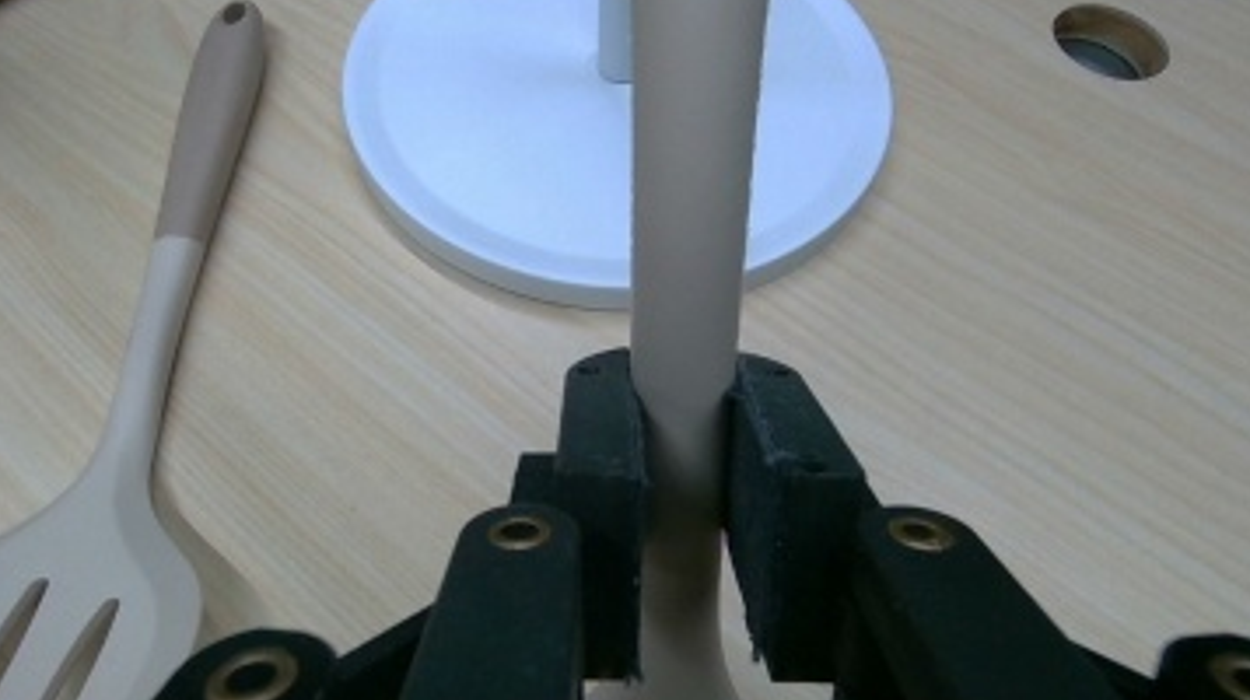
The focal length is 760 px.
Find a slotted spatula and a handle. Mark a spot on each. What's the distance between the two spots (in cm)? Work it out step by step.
Slotted spatula: at (68, 593), depth ~ 18.9 cm
Handle: at (218, 103), depth ~ 27.1 cm
Difference across the image ~ 15.1 cm
Depth difference = 27.1 - 18.9 = 8.2 cm
Total distance = sqrt(difference across the image**2 + depth difference**2) = sqrt(15.1**2 + 8.2**2) = 17.2 cm
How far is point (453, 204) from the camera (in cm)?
25.8
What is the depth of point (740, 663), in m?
0.202
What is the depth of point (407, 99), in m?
0.281
